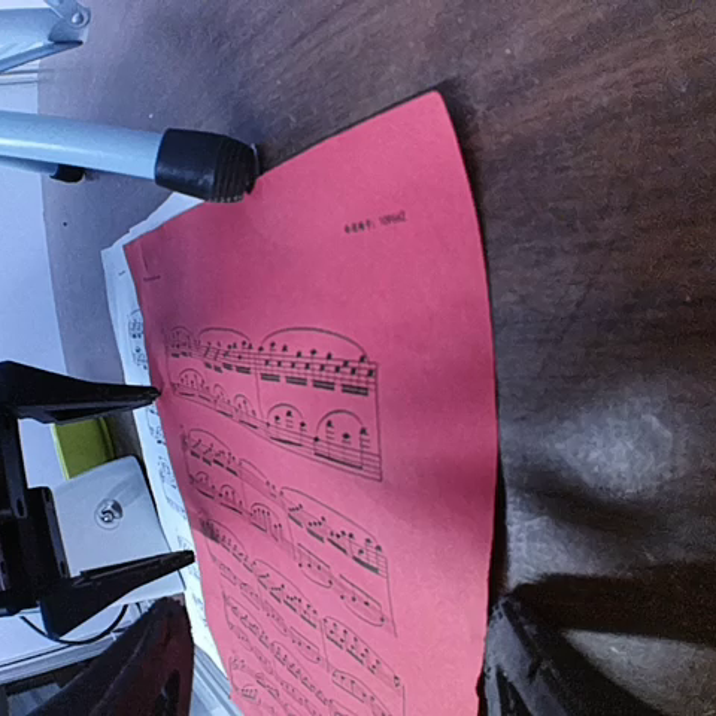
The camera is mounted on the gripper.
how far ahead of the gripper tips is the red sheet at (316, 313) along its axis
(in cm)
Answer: Around 5.2 centimetres to go.
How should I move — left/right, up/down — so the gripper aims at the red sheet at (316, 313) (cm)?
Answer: Translate 0.5 centimetres to the left and 4.7 centimetres up.
